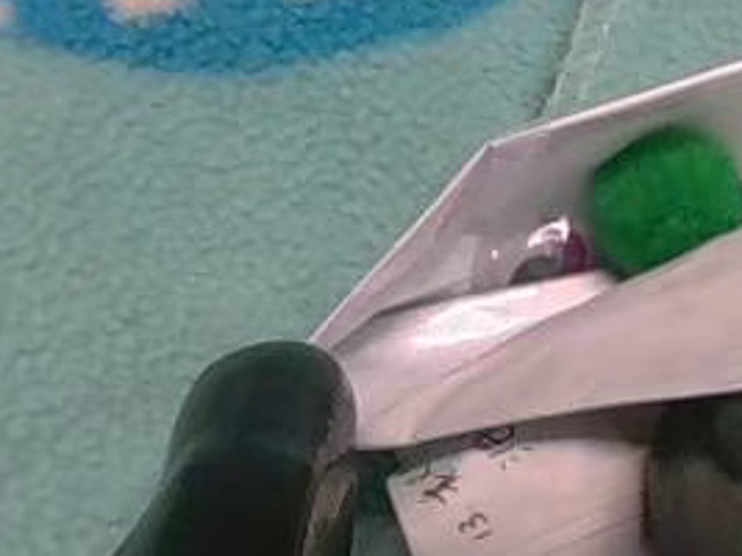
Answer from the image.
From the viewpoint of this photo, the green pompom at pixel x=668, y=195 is 11.4 centimetres away.
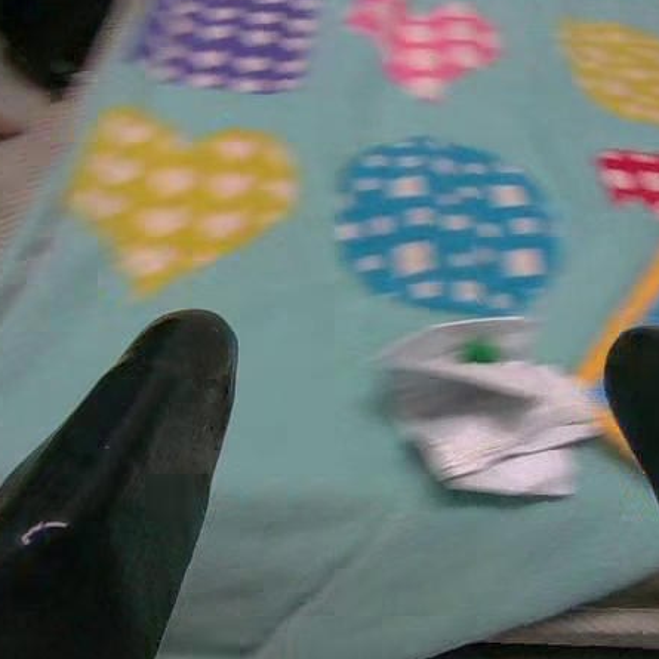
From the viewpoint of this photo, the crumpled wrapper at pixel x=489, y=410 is 25.5 centimetres away.
